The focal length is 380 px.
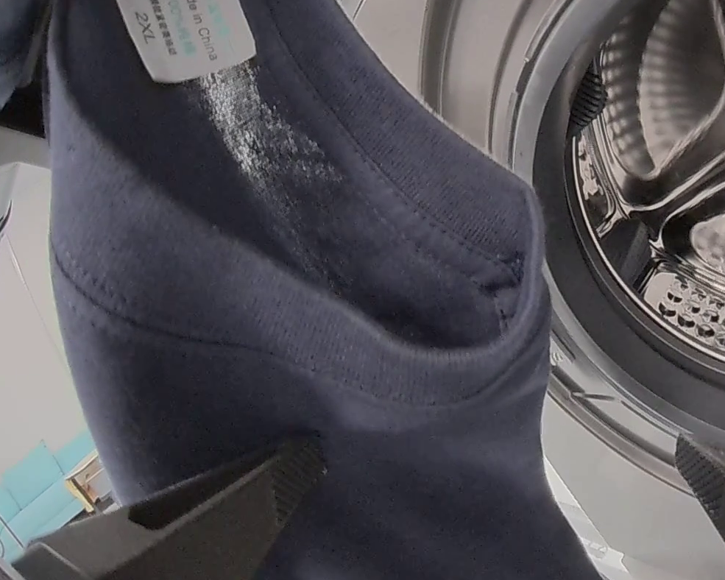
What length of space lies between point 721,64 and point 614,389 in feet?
1.14

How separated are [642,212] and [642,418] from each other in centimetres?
31.9

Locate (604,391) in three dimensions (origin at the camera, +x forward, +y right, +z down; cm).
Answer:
(26.1, 18.7, 8.8)

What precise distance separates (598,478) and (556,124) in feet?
1.19

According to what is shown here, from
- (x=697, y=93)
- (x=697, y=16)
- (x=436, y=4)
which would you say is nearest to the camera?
(x=436, y=4)

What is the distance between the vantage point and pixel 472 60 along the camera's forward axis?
193mm

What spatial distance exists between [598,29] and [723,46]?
0.939ft

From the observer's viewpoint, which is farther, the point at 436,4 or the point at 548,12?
the point at 436,4

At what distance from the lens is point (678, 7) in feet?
0.78

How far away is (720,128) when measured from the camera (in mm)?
259

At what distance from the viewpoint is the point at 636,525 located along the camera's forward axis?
0.33 metres

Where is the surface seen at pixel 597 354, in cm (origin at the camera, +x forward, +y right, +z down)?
(24.0, 16.5, 5.1)

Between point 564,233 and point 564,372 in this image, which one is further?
point 564,372

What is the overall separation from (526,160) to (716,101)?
29.2 centimetres

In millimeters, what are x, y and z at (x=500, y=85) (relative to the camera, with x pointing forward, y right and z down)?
(189, 74, -118)

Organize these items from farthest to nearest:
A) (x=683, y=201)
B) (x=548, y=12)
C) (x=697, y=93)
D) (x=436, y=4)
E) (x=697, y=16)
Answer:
(x=683, y=201), (x=697, y=93), (x=697, y=16), (x=436, y=4), (x=548, y=12)

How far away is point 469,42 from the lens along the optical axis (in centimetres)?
18.6

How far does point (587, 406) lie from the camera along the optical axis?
0.964 ft

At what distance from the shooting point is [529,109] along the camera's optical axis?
175 millimetres

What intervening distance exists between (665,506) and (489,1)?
0.44 meters

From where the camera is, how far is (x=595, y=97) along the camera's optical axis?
0.18 m

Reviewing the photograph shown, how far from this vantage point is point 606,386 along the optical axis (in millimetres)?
252
